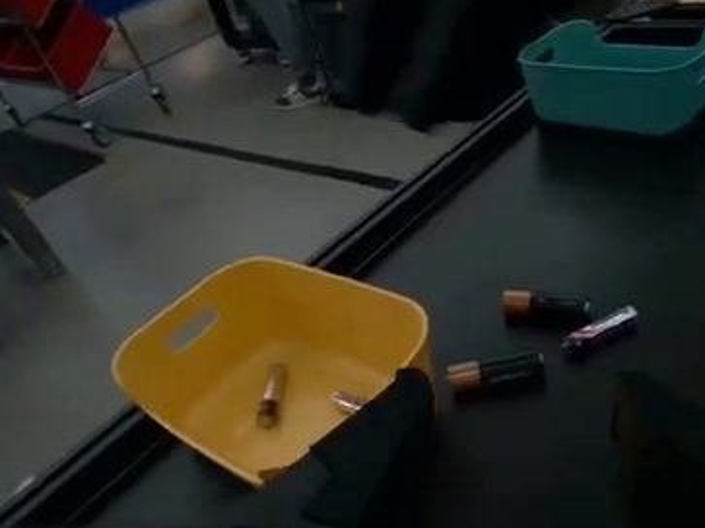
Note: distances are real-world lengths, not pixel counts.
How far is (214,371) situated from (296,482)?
31.7 centimetres

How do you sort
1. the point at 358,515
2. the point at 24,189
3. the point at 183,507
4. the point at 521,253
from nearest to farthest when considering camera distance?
the point at 358,515 → the point at 183,507 → the point at 521,253 → the point at 24,189

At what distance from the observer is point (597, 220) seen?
0.403 m

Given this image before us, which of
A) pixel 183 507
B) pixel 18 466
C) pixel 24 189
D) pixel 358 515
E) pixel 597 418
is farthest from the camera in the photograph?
pixel 24 189

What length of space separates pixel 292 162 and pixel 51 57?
4.996 feet

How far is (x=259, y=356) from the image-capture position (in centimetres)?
38.8

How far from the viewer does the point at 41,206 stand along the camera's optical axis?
10.467 feet

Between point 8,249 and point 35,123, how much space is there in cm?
160.4

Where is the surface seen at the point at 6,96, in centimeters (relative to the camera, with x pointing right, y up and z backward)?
(-222.2, 109.0, -454.2)

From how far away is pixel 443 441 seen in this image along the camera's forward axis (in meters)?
0.298

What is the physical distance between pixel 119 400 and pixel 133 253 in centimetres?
83.3

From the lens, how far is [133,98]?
13.679 feet

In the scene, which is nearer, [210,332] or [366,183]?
[210,332]

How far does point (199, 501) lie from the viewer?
0.321 metres

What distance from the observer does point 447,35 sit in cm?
16.7

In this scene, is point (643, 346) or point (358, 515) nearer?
point (358, 515)

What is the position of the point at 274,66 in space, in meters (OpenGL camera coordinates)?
(-0.455, 1.201, -4.013)

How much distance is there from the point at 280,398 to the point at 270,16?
3.501 m

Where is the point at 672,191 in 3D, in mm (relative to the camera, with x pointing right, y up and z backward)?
(217, 50, -402)

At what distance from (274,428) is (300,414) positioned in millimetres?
15

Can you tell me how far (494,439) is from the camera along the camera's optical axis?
11.38 inches

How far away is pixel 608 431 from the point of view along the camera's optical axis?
0.270 m

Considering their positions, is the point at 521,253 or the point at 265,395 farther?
the point at 521,253
